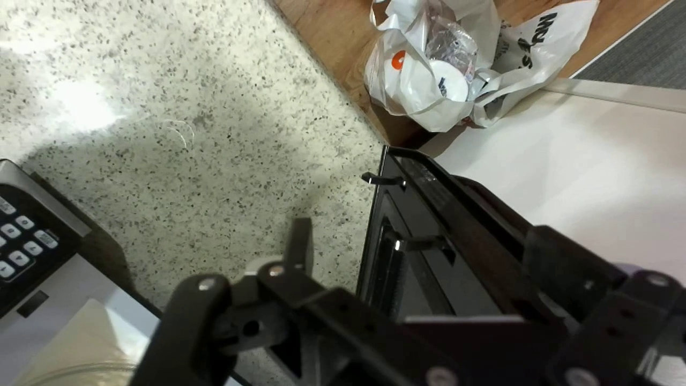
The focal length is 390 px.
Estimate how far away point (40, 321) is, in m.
0.317
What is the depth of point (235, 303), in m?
0.110
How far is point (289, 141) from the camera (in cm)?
37.3
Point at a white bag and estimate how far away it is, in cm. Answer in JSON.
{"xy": [525, 52], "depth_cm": 90.2}
